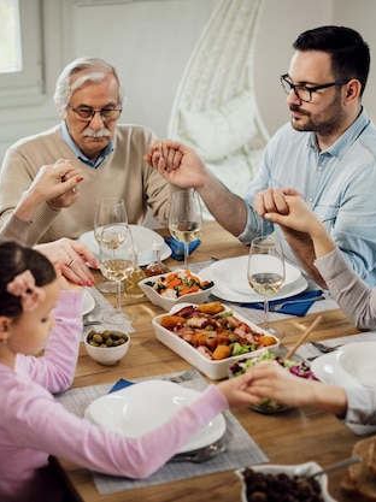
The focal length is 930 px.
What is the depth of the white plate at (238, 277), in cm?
264.6
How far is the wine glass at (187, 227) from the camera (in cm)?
257.4
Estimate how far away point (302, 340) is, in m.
2.012
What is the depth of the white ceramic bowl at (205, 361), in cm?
215.4
